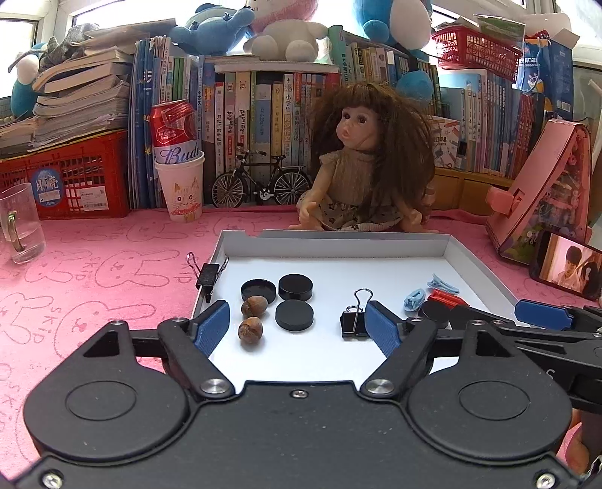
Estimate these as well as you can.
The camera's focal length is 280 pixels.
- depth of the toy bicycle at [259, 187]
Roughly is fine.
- 19 in
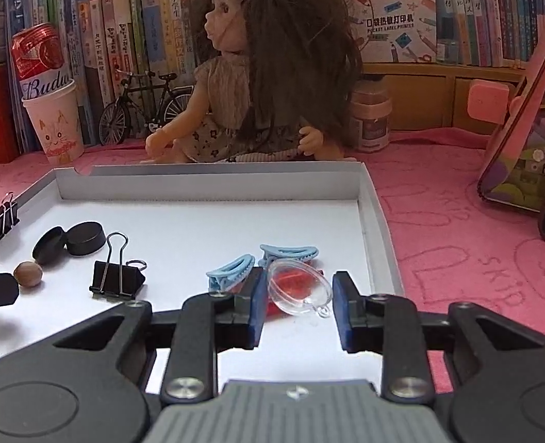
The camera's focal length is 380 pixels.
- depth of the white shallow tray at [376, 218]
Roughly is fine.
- 10 in
